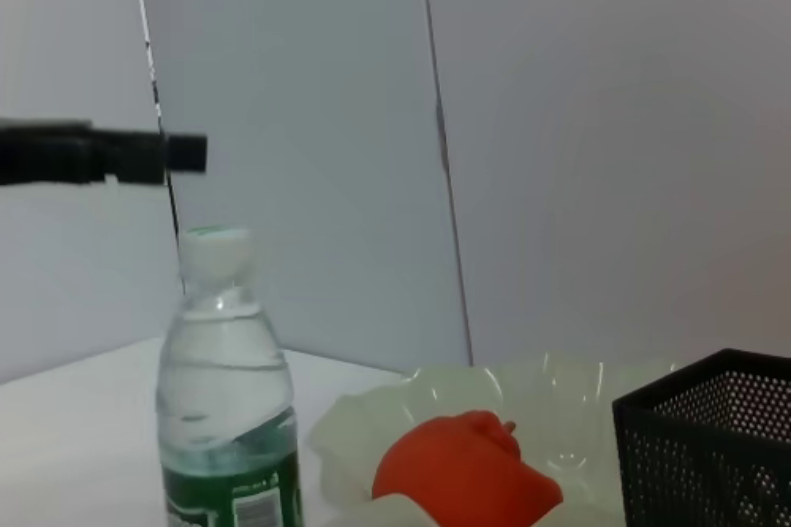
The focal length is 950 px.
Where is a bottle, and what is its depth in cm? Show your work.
Pixel: (230, 440)
Edge pixels: (155, 405), (293, 393)
Span in pixels = sqrt((293 - 155)^2 + (405 - 393)^2) = 139 px
Real span ≈ 5.9 cm
Depth = focal length * real span / span in pixels = 950 * 5.9 / 139 = 40.3 cm
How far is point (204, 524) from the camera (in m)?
0.397
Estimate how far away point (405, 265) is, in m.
0.728
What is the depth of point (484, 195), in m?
0.653
